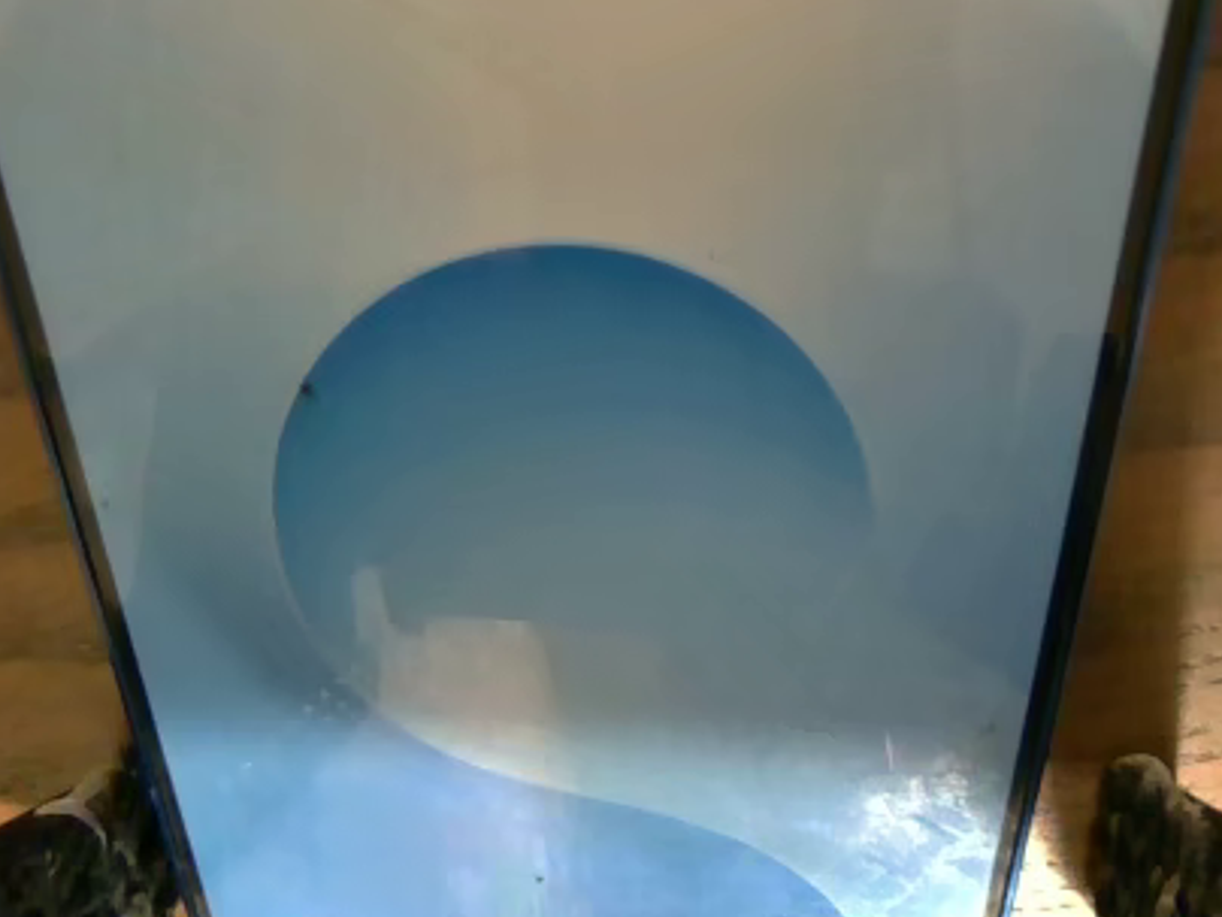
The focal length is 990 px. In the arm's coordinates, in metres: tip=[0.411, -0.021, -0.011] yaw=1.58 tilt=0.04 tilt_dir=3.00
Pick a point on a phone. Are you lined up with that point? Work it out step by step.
Phone: at (576, 267)
Going straight down, the gripper lands at: (639, 838)
Error right in the picture: about -0.004 m
Error up in the picture: about 0.056 m
Picture right, in the arm's axes = (cos(yaw), sin(yaw)) = (cos(1.58), sin(1.58)) = (-0.009, 1.000)
Picture up, in the arm's axes = (-sin(yaw), cos(yaw)) = (-1.000, -0.009)
Move = error right * picture right + error up * picture up = -0.004 * (-0.009, 1.000) + 0.056 * (-1.000, -0.009) = (-0.056, -0.005) m
Target = tip + move = (0.411, -0.021) + (-0.056, -0.005) = (0.355, -0.026) m
Distance to move = sqrt((-0.056)^2 + (-0.005)^2) = 0.056 m
Lined up (within 0.02 m)? 0.056 >= 0.02, so no
